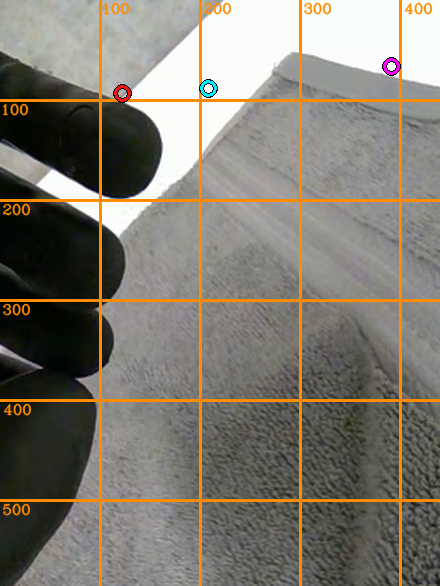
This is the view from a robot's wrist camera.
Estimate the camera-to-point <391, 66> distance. 15.6 inches.
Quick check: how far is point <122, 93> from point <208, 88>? 5.3 inches.
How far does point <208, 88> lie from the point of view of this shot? 20.7 inches.
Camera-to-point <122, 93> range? 24.6 inches.
